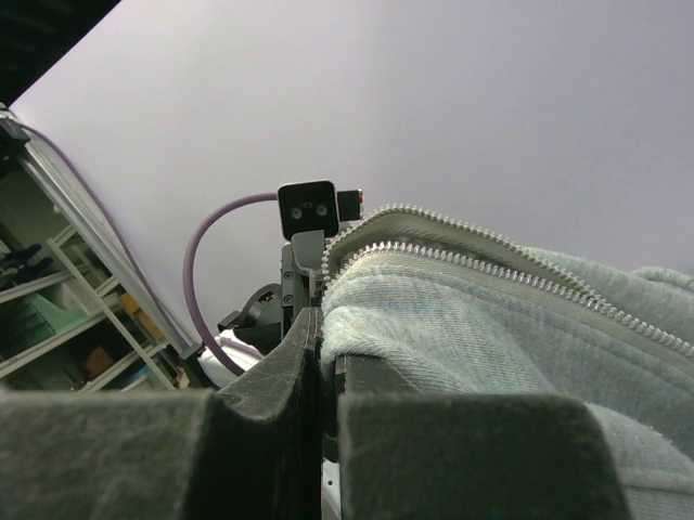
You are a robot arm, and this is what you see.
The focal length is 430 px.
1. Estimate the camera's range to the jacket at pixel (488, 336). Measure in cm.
12.7 cm.
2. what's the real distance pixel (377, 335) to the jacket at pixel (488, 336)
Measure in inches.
1.5 in.
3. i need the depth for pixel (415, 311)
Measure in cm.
12.6 cm.
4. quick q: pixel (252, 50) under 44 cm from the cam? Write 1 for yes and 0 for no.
0
